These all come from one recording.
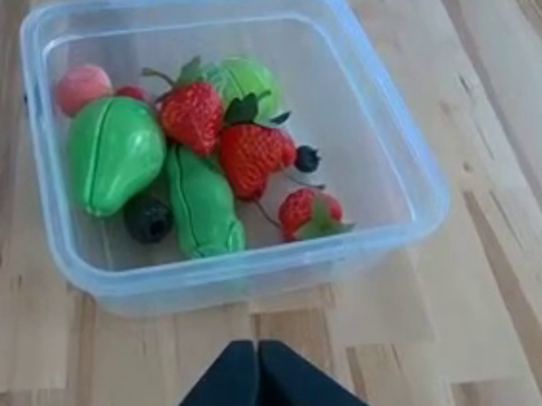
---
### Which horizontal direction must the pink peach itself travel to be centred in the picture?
right

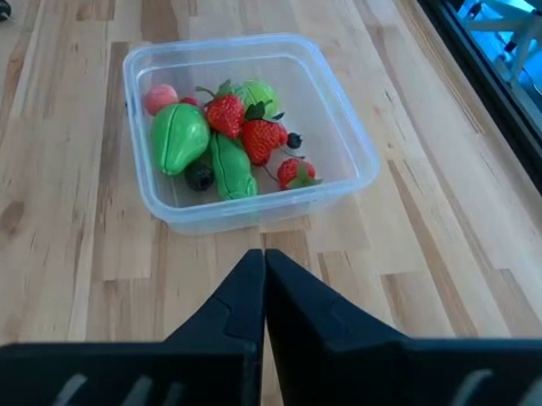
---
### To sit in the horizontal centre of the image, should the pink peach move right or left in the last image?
right

